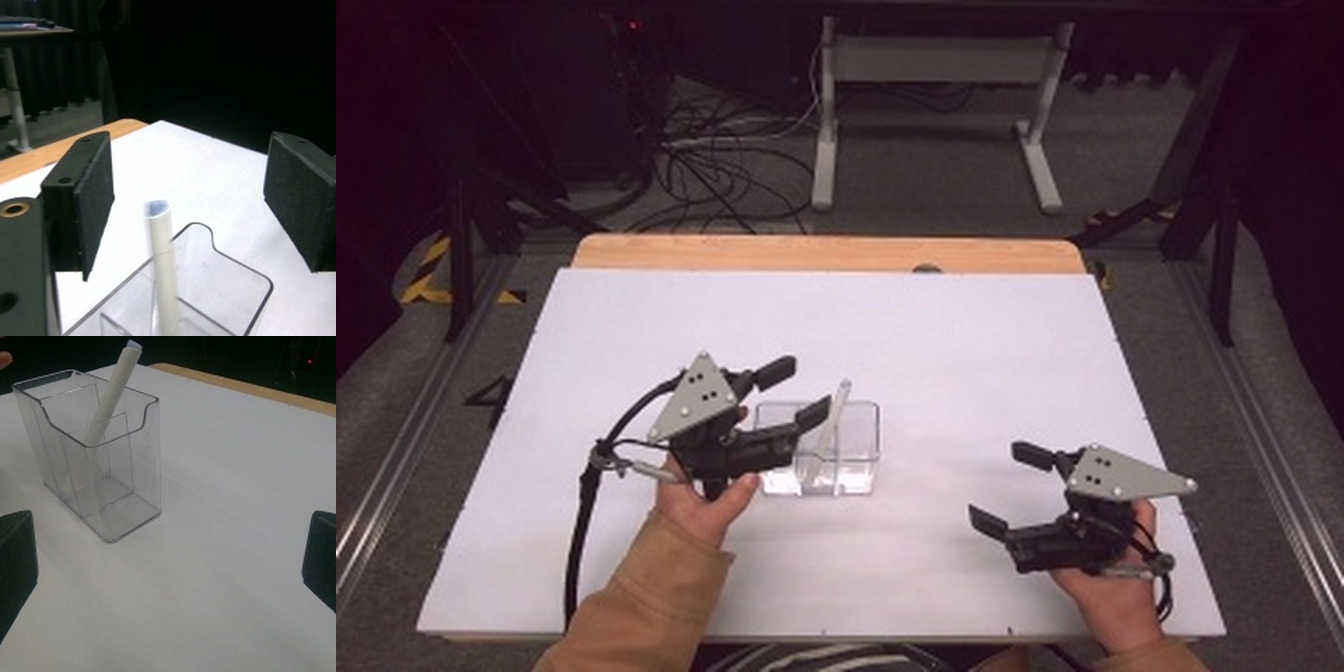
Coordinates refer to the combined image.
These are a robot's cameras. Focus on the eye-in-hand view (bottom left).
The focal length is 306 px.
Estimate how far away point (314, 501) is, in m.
0.271
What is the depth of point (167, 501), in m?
0.284
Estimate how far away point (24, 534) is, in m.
0.083
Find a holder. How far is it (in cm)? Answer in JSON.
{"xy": [121, 489], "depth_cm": 22.2}
